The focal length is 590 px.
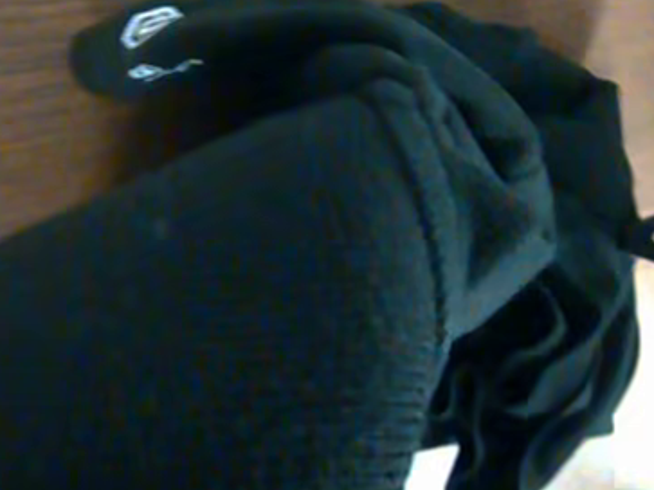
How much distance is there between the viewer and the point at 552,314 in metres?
0.280

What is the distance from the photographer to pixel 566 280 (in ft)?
0.968

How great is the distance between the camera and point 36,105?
194mm

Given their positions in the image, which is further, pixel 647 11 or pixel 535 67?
pixel 647 11

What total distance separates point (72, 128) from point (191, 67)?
48 millimetres

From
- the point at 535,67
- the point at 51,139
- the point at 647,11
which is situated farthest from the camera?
the point at 647,11

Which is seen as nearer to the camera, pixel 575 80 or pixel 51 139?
pixel 51 139

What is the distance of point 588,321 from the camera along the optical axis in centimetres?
29.0

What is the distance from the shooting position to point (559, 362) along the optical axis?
275 millimetres

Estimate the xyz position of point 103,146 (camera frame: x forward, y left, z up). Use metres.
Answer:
(0.209, 0.082, 0.036)

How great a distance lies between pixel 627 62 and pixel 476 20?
14.0 cm

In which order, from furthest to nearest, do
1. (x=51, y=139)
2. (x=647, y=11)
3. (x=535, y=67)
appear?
(x=647, y=11) > (x=535, y=67) > (x=51, y=139)

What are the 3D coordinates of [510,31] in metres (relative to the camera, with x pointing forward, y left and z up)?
(0.302, -0.095, 0.111)

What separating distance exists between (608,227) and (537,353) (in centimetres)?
9.3

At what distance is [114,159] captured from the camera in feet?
0.695

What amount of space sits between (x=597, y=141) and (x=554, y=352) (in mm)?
123

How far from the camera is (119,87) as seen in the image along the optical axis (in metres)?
0.206

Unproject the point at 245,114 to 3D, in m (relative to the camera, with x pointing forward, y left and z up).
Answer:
(0.237, 0.033, 0.054)

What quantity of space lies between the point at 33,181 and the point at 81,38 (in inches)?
2.08

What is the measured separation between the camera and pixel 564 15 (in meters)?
0.335

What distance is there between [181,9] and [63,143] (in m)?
0.063

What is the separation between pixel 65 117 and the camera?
0.656 ft
